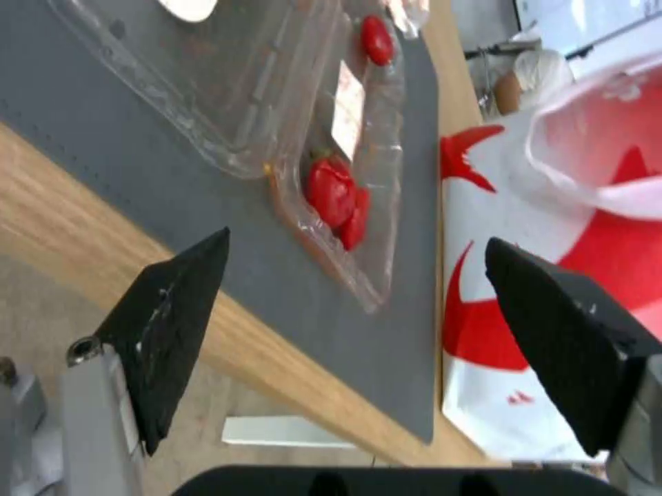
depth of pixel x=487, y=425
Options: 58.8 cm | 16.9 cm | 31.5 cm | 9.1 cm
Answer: 31.5 cm
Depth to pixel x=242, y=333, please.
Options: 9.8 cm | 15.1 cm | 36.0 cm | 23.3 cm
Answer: 15.1 cm
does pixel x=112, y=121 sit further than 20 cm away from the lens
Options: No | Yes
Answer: No
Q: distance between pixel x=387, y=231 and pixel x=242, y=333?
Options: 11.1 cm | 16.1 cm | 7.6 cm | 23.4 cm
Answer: 16.1 cm
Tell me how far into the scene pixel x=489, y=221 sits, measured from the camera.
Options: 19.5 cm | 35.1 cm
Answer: 35.1 cm
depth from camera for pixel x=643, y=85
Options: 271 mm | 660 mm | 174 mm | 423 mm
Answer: 271 mm
